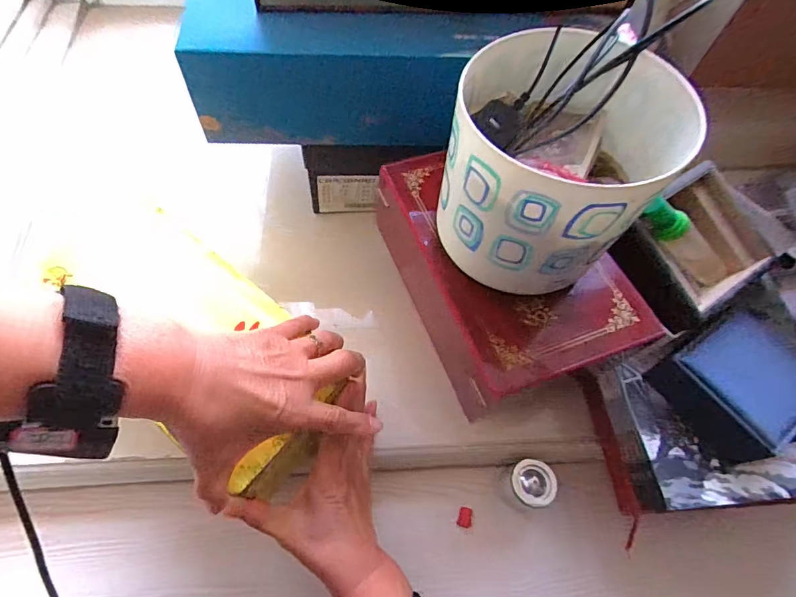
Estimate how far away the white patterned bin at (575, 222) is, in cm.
30.0
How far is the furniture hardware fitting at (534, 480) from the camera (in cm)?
40.7
